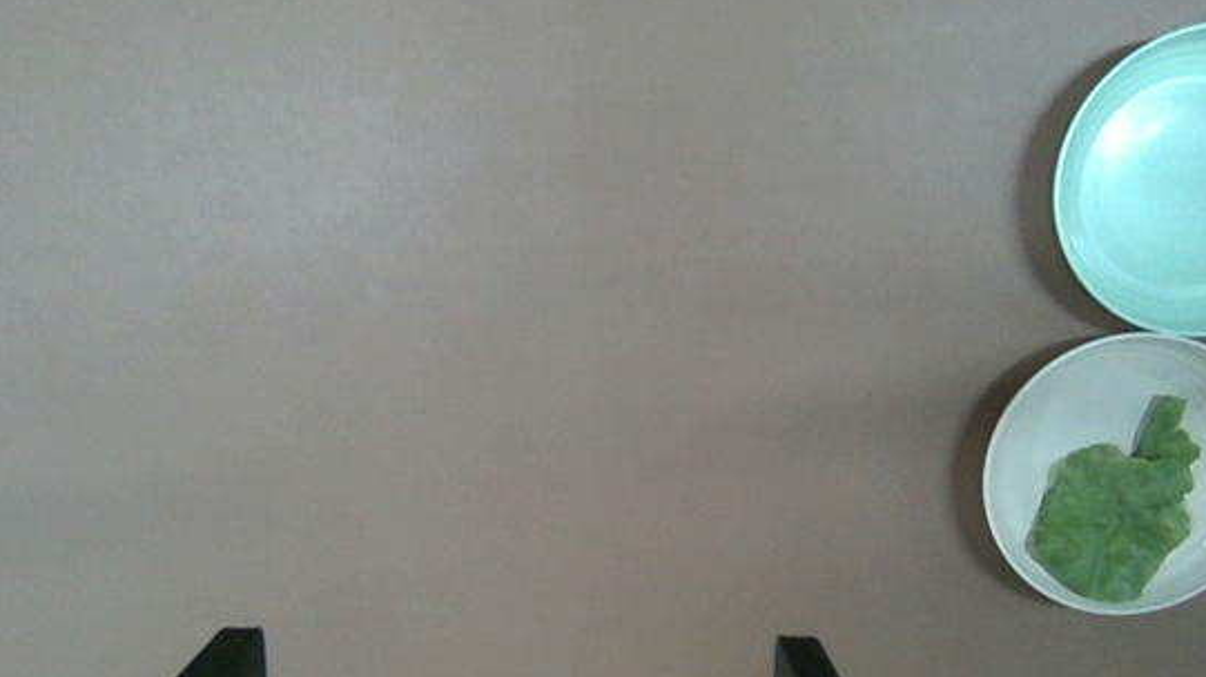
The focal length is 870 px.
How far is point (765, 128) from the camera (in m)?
0.573
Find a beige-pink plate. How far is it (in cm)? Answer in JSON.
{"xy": [1028, 457], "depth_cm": 59.4}
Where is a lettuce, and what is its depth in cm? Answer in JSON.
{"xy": [1113, 502], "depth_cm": 59.5}
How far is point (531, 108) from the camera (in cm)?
57.5
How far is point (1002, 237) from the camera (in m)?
0.580
